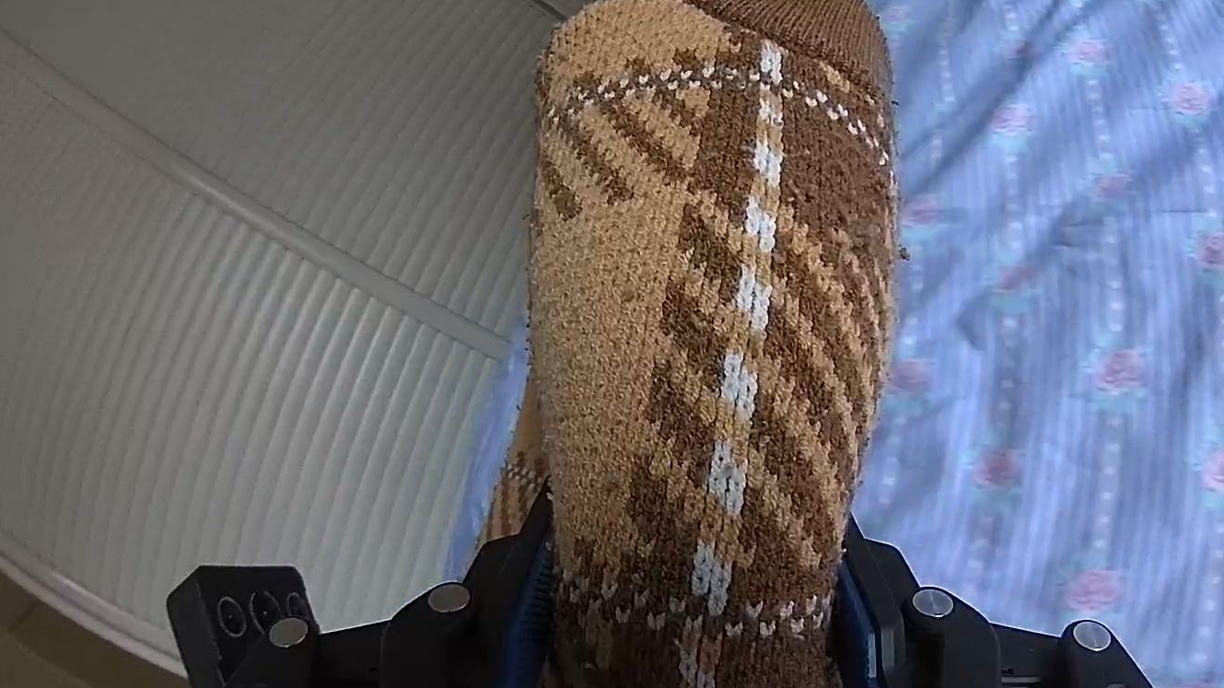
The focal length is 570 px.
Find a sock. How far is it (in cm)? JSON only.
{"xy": [717, 350], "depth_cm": 7.9}
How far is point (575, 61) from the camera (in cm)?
9.4
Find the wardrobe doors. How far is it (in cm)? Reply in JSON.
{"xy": [219, 165], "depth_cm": 82.5}
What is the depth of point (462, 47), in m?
1.200
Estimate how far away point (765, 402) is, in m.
0.079
